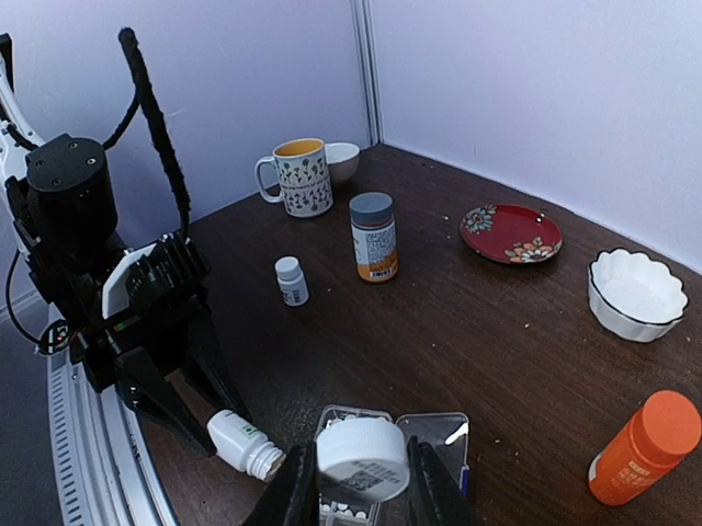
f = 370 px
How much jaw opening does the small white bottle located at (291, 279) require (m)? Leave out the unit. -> 0.034
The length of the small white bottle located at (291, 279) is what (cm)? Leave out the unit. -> 6.5
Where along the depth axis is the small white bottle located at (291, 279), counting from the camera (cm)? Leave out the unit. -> 44.4
